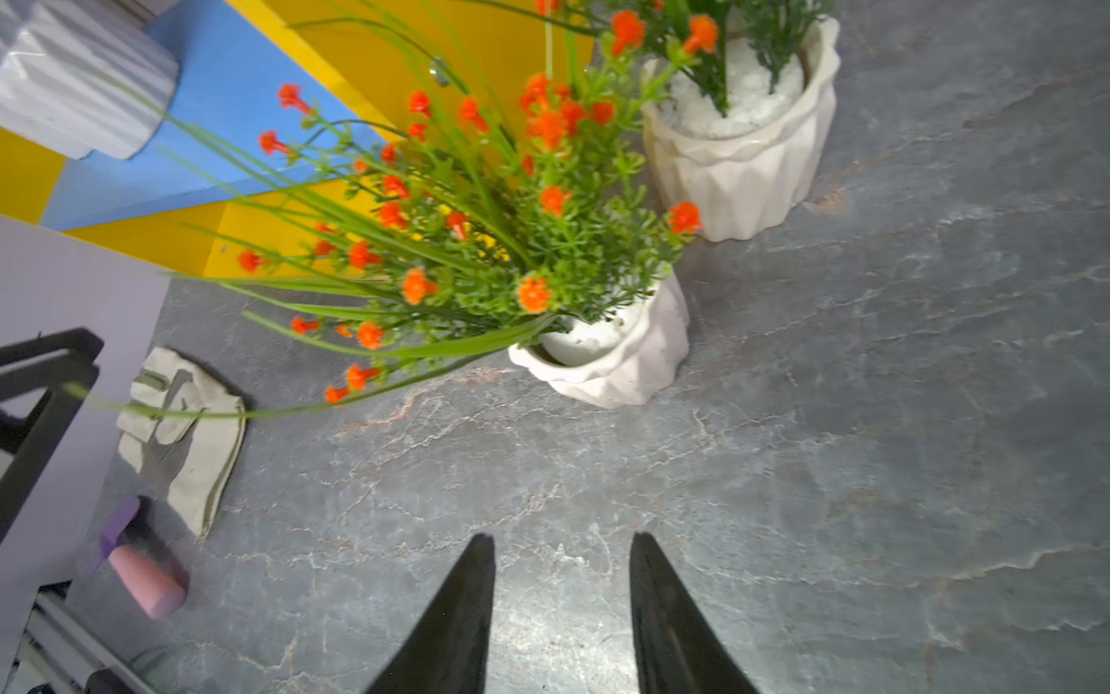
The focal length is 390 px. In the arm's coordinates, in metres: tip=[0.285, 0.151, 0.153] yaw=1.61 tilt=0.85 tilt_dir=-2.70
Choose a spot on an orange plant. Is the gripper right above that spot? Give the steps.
Orange plant: pixel (510, 265)
Going straight down, the gripper lands at: (664, 508)
Error right in the picture ≈ -0.019 m
Error up in the picture ≈ 0.080 m
Picture right, in the arm's axes = (cos(yaw), sin(yaw)) = (cos(1.61), sin(1.61)) = (-0.039, 0.999)
Picture up, in the arm's axes = (-sin(yaw), cos(yaw)) = (-0.999, -0.039)
Move = error right · picture right + error up · picture up = -0.019 · (-0.039, 0.999) + 0.080 · (-0.999, -0.039) = (-0.079, -0.022) m
New position = tip + move = (0.285, 0.151) + (-0.079, -0.022) = (0.206, 0.129) m
Distance to move = √((-0.079)² + (-0.022)²) = 0.082 m
Lined up (within 0.02 m)? 0.082 ≥ 0.02, so no
